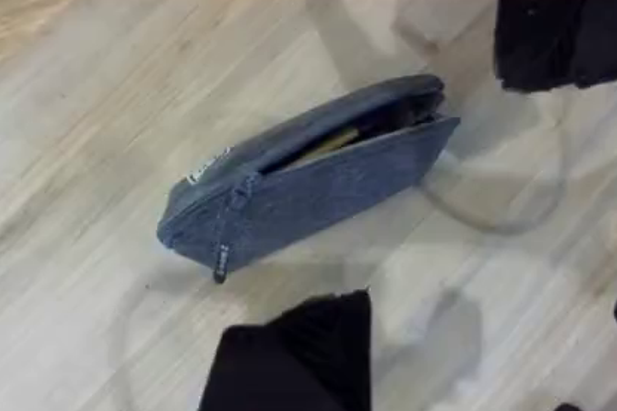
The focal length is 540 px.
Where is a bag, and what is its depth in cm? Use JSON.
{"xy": [335, 160], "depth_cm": 35.9}
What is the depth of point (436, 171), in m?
0.46
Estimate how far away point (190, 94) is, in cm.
43.2
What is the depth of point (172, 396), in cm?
41.5
